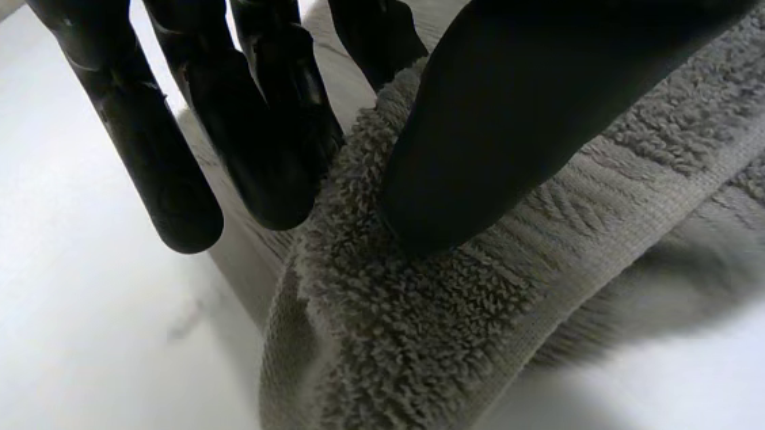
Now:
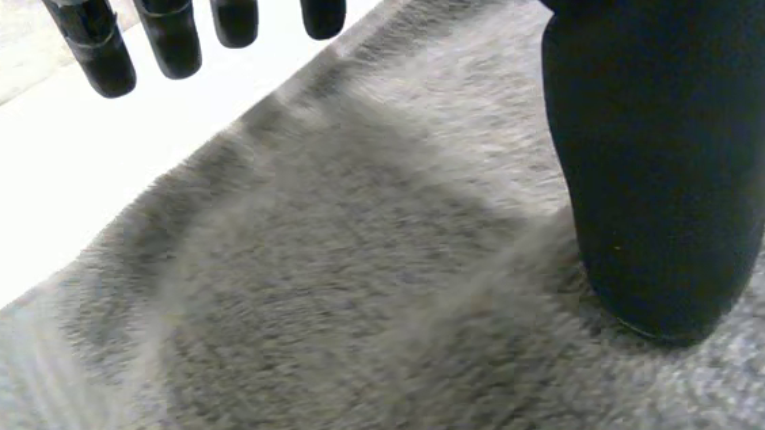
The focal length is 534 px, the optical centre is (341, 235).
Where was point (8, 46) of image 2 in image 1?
out of view
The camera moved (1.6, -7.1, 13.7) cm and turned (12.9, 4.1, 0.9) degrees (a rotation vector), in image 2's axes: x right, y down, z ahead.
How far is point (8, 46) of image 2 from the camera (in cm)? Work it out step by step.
Match in image 1: out of view, so can't triangulate
Depth ≈ 49.5 cm
